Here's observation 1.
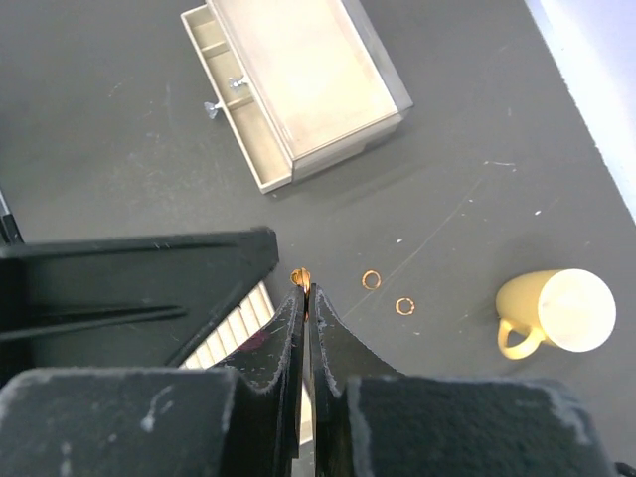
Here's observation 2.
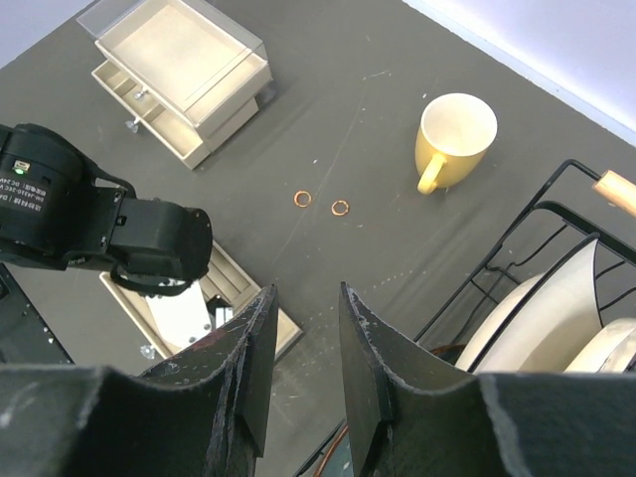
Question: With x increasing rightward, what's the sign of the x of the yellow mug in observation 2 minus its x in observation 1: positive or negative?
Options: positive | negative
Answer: negative

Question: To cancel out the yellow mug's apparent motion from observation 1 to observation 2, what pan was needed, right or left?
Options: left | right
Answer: left

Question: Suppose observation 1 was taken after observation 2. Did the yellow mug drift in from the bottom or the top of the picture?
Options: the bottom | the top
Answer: the top

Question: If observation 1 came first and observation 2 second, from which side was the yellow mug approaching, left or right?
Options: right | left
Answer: right

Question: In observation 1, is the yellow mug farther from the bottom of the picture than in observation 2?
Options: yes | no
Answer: no

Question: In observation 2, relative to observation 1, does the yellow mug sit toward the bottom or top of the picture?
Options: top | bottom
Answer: top

